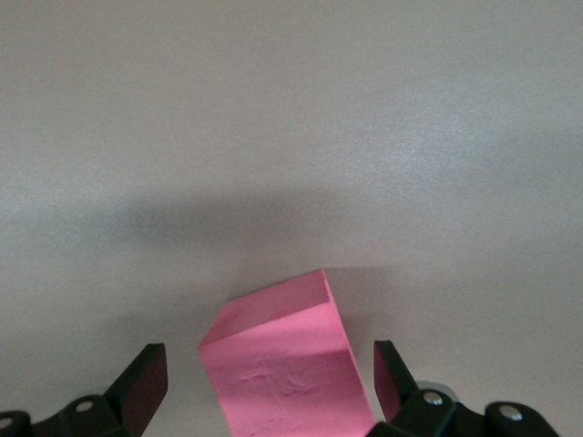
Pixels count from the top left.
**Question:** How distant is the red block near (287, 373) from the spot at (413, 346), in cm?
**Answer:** ~9.2 cm

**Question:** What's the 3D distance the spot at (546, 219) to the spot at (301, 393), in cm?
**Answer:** ~16.0 cm

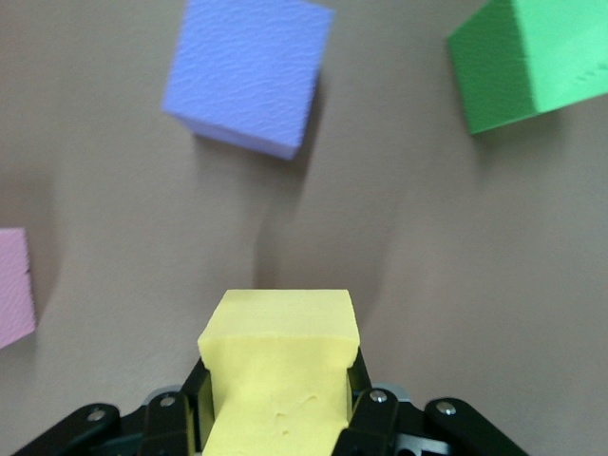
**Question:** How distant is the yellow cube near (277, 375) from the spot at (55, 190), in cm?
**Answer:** ~16.9 cm

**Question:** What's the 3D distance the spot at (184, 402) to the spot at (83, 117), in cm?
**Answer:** ~17.3 cm

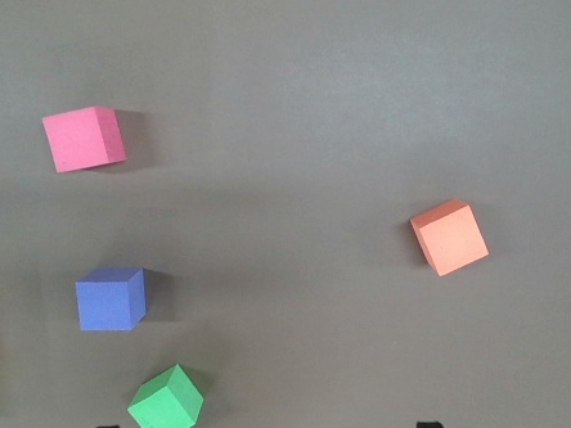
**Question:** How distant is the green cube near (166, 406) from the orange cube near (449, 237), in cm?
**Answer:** ~38.5 cm

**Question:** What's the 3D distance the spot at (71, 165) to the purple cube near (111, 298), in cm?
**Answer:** ~15.3 cm

